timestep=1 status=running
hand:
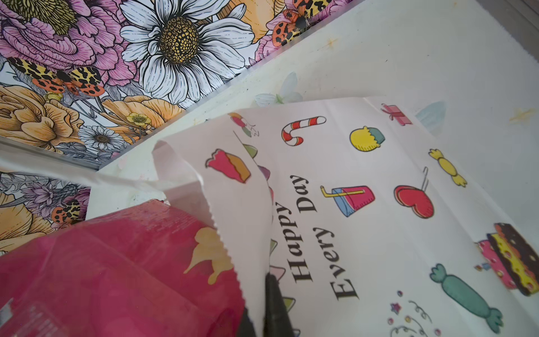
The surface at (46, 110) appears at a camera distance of 0.508 m.
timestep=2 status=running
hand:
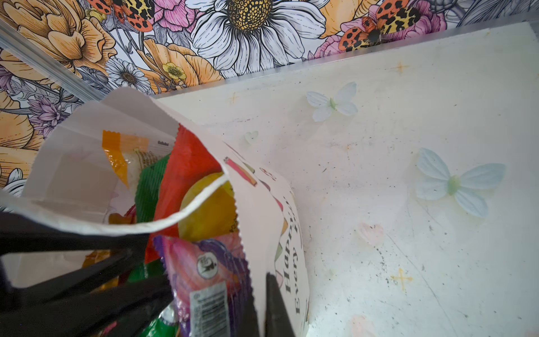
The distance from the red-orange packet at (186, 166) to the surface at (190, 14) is 0.461 m.
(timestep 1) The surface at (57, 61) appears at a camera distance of 0.415 m.
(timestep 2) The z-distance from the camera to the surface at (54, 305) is 0.063 m.
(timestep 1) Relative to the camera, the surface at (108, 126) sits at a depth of 0.599 m.
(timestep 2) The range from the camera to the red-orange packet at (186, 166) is 0.122 m.
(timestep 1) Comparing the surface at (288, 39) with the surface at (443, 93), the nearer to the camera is the surface at (443, 93).
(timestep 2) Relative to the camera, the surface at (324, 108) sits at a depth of 0.404 m.
